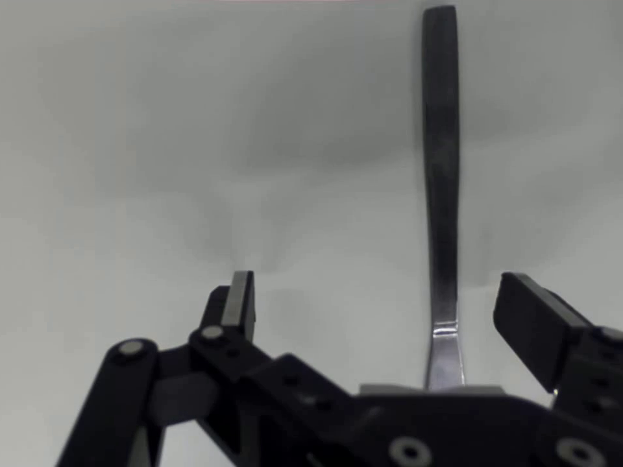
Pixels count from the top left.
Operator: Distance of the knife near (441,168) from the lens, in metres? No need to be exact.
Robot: ~0.16m
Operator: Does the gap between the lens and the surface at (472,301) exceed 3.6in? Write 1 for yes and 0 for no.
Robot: 1
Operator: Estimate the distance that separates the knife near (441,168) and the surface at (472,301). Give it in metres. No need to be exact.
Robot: ~0.05m
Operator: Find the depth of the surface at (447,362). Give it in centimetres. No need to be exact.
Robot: ~18cm
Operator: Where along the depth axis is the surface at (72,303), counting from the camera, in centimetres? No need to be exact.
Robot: ~17cm
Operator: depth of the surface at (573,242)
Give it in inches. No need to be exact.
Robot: ~7in
